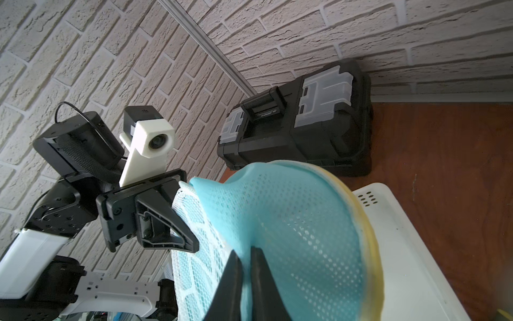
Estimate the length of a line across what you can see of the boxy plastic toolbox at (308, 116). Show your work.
Real span ≈ 40.0 cm
Edges: (228, 114), (371, 118)
Apparent span = √((371 - 228)² + (118 - 114)²) = 143 px
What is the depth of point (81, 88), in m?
0.566
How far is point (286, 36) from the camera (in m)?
0.508
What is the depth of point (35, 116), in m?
0.523
